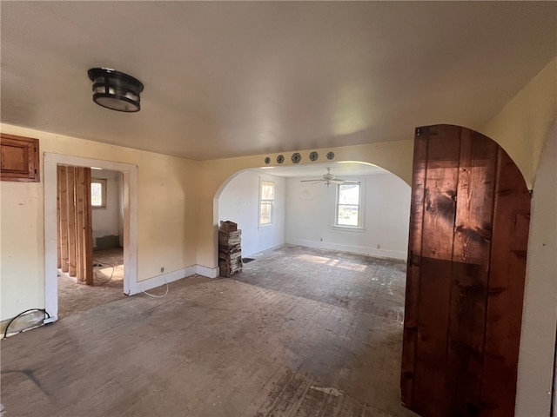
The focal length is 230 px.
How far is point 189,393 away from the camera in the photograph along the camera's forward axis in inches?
72.3

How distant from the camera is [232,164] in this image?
4.19m

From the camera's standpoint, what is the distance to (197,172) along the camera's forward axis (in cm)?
464

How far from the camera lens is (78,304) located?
329 centimetres

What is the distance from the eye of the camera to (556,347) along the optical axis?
1.16 metres

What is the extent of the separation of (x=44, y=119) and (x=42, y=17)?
1.86m

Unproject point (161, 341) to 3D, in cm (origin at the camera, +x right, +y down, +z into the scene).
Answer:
(-127, 145, 248)

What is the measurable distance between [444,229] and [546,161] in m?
0.60

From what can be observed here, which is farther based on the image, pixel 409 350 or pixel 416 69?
pixel 409 350

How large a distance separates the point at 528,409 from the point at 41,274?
176 inches

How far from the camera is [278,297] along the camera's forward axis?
12.1 feet

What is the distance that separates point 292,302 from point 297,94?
296 cm

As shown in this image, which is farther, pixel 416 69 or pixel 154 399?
pixel 154 399

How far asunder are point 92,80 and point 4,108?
1329 mm

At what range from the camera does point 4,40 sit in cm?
108

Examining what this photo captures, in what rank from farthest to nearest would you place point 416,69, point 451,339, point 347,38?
point 451,339
point 416,69
point 347,38

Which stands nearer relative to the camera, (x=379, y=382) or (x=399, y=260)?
(x=379, y=382)

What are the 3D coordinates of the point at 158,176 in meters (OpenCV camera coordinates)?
(-2.08, -0.55, 3.98)

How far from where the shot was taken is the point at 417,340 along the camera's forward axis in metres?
1.68

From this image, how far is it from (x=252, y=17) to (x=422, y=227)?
1.60m

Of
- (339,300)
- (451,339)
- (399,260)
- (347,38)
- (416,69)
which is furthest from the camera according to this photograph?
(399,260)

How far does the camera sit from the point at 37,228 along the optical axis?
269 cm

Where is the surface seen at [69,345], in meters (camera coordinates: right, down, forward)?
(-2.18, 1.42, 2.38)
